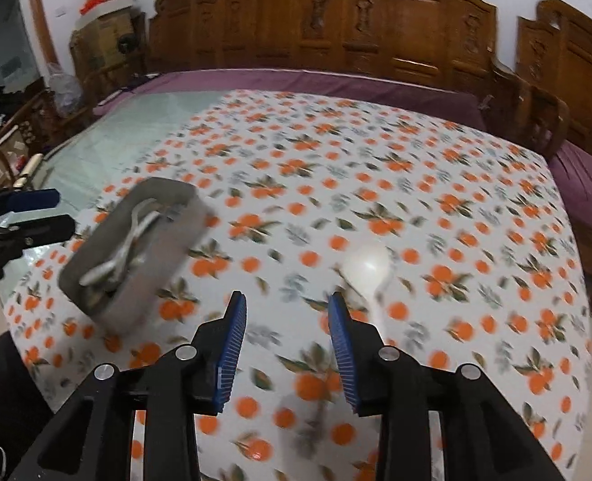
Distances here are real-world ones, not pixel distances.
The estimated distance from pixel (227, 183) to pixel (193, 277) is 17.3 centimetres.
Relative to the camera, pixel (300, 79) sits at a depth of 104.8 centimetres.
In this image, the depth of pixel (227, 183) is roughly 42.0 centimetres.
Pixel (277, 218) lies at roughly 36.3 centimetres from the camera.
From pixel (300, 79) to pixel (277, 218) it is 95.2 centimetres.
Pixel (141, 69) sits deeper in the scene than pixel (121, 256), by 118.2 centimetres.
From the lens, pixel (202, 74) is about 129.4 centimetres away.
The depth of pixel (193, 277) is 31.1 centimetres.
